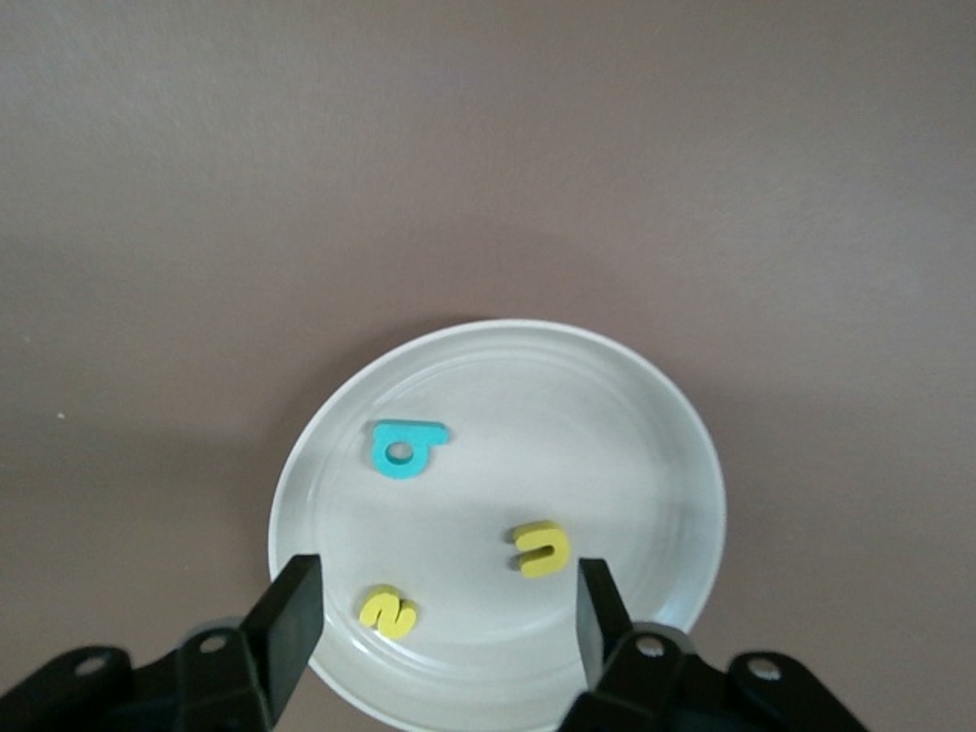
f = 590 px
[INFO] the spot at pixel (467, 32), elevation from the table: 0.0 cm
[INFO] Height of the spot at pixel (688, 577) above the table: 1.9 cm
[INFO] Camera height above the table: 25.6 cm
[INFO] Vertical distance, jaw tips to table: 10.8 cm
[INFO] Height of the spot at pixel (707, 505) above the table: 2.1 cm
